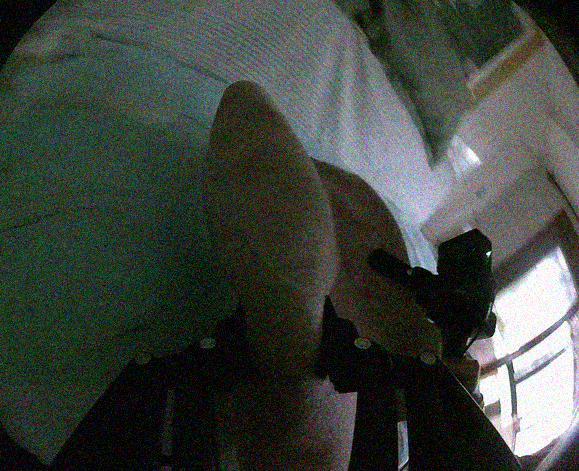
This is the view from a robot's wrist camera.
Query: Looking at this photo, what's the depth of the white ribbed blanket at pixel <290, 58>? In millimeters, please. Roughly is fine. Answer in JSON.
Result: {"estimate_mm": 296}
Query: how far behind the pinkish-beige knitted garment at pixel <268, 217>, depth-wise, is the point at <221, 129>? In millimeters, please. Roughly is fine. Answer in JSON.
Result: {"estimate_mm": 28}
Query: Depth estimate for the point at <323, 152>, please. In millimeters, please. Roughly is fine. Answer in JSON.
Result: {"estimate_mm": 444}
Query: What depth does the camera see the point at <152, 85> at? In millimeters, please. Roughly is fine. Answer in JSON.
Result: {"estimate_mm": 201}
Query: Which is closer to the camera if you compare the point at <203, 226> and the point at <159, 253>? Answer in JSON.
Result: {"estimate": "point at <159, 253>"}
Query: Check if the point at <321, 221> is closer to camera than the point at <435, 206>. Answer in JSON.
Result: {"estimate": true}
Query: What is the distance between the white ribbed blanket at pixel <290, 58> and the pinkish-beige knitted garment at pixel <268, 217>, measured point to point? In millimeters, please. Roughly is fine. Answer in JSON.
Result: {"estimate_mm": 369}
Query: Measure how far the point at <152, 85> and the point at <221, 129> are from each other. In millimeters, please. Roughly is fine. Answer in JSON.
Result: {"estimate_mm": 197}
